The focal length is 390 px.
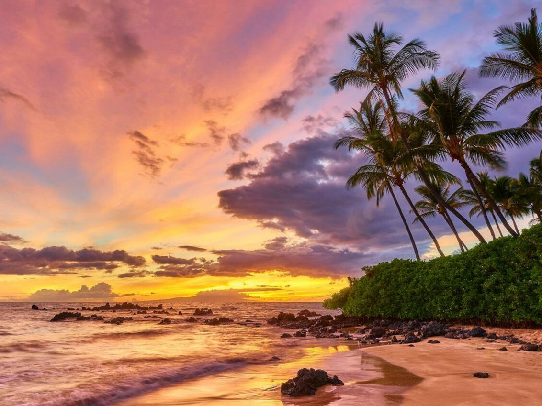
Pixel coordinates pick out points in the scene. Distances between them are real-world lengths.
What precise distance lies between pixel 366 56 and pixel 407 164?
842cm

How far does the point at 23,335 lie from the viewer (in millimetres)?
19855

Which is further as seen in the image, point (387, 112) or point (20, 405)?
point (387, 112)

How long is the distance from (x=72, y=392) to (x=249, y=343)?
1012 cm

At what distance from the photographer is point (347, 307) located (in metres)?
27.1

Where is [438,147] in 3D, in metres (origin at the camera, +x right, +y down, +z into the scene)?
(9.93, -3.34, 22.67)

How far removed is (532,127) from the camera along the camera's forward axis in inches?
881

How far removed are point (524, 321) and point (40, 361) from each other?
14.7m

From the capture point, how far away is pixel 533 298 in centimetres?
1181

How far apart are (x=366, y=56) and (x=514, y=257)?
18.2 metres

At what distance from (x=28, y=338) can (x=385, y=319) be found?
1809 centimetres

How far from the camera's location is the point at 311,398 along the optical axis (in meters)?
5.76

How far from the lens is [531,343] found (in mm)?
10029

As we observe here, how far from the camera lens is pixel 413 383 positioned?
6.24 m

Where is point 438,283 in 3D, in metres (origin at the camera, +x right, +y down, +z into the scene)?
(7.61, 3.63, 17.43)

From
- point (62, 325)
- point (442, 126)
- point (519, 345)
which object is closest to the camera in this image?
point (519, 345)

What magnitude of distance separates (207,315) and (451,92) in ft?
132

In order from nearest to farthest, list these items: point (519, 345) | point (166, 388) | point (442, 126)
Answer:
point (166, 388), point (519, 345), point (442, 126)

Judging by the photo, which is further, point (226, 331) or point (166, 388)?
point (226, 331)

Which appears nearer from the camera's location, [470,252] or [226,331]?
[470,252]

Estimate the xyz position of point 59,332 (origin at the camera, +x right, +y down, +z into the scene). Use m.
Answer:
(-12.27, 7.53, 22.87)

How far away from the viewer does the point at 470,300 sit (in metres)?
15.1

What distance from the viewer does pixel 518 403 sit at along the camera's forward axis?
14.4 ft
